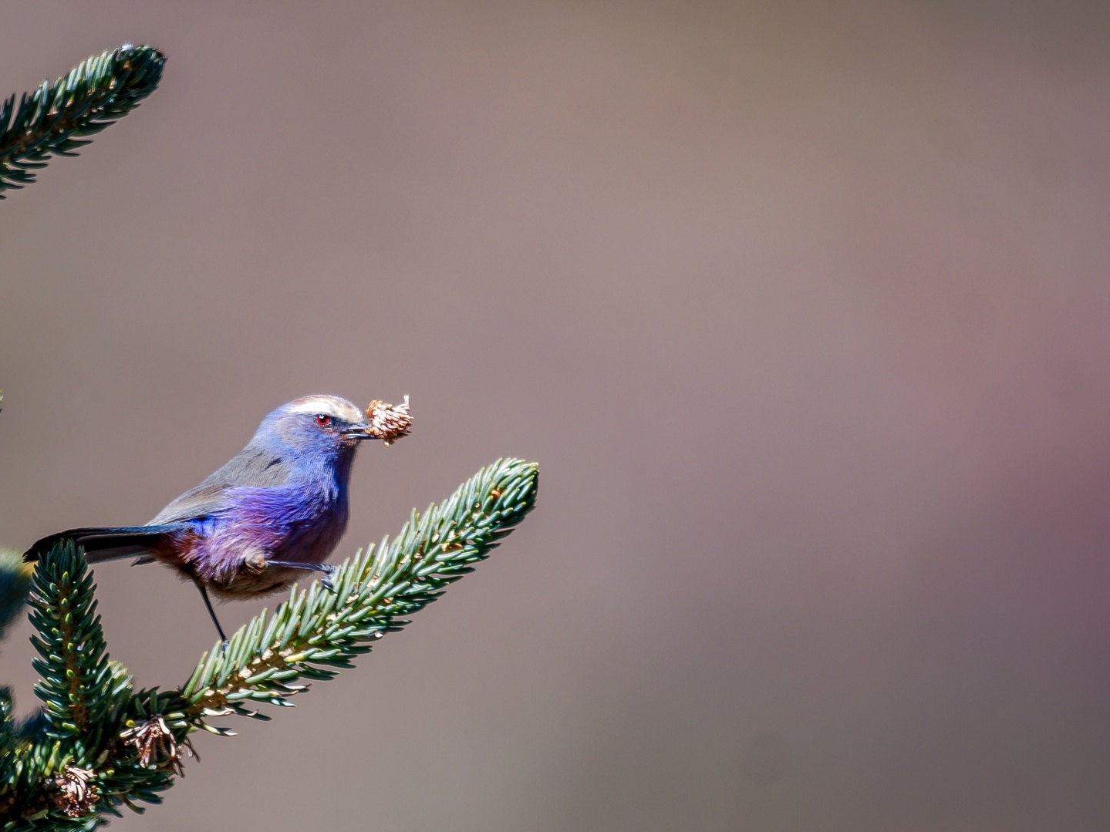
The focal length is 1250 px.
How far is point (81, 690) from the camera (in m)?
0.223
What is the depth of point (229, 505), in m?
0.315
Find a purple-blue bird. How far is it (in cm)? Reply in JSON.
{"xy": [251, 510], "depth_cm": 31.5}
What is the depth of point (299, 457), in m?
0.342
